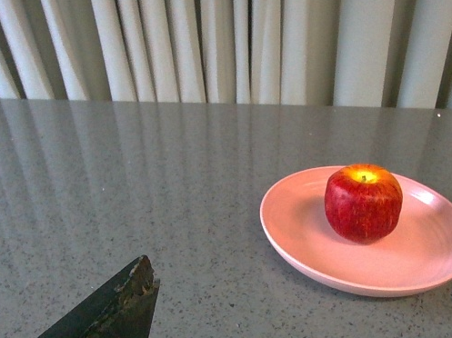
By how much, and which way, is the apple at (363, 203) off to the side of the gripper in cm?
right by 7.4 centimeters
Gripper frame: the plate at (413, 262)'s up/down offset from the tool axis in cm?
down by 15.5 centimeters
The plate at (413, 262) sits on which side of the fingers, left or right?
right
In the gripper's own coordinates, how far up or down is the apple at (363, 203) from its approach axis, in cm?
down by 10.0 centimeters
